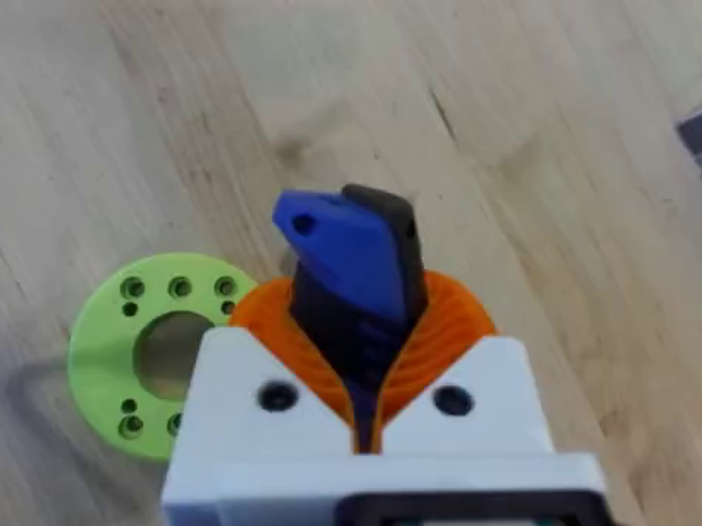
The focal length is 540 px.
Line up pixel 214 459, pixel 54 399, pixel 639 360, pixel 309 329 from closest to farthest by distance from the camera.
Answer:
1. pixel 214 459
2. pixel 309 329
3. pixel 54 399
4. pixel 639 360

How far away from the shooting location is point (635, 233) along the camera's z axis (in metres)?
0.306

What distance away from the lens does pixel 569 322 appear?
29.2 cm

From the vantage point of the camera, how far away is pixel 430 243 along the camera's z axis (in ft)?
0.915

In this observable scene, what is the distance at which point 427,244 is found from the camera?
0.913ft

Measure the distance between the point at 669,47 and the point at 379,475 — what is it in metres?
0.329

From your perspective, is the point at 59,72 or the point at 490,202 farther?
the point at 490,202

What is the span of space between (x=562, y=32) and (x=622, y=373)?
197 mm

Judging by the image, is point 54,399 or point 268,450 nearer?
point 268,450

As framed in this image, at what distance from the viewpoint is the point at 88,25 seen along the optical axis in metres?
0.252

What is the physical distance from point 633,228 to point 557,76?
0.097 metres

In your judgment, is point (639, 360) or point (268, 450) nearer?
point (268, 450)

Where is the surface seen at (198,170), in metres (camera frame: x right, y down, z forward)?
(-0.074, -0.045, 0.257)

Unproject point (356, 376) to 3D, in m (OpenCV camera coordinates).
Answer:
(0.002, 0.037, 0.173)

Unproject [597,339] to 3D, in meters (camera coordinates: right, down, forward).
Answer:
(0.135, 0.042, 0.294)

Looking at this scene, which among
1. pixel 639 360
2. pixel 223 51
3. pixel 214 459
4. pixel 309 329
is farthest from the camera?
pixel 639 360

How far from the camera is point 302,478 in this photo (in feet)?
0.405

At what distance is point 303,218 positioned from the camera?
16.4cm

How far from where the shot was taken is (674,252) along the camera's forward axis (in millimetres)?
310

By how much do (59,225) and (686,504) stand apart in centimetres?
35.5

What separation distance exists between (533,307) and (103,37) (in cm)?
25.5

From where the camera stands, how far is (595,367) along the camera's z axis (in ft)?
0.959

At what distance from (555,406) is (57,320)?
24.8 centimetres
